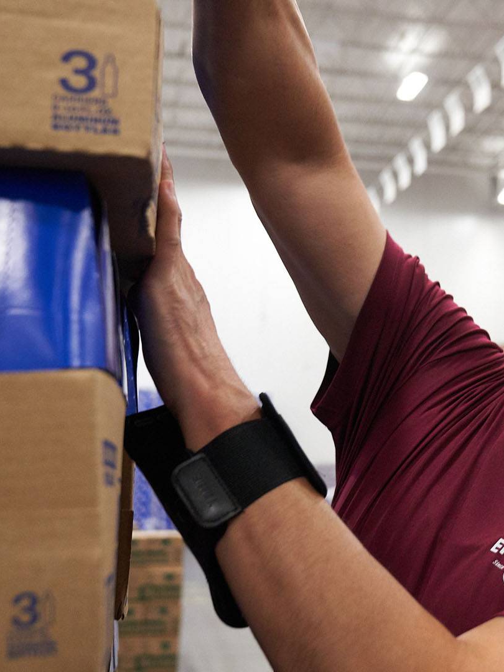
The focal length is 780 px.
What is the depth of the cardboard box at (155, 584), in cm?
495.7
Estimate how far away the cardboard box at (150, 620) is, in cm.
493.4
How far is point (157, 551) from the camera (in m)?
5.13
